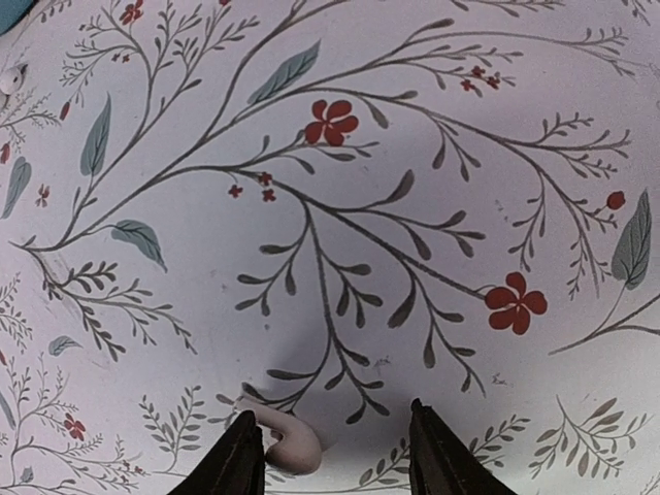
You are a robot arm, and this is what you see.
Could you estimate how far pixel (486, 236) is from the camera (cm)?
Approx. 9.2 centimetres
i need the depth for pixel (294, 458)
[cm]
Approx. 9.4 centimetres
depth of pixel (550, 437)
[cm]
Approx. 8.8 centimetres
Is pixel (40, 168) in excess of 6 centimetres from the lens? Yes or no?
Yes
Where along the depth axis is pixel (298, 210), counting from the camera (cm)?
Approx. 10.0 centimetres
distance camera pixel (566, 418)
[cm]
Approx. 8.8 centimetres
What depth would a depth sensor at the camera report for pixel (358, 241) (cm)?
Approx. 9.7 centimetres
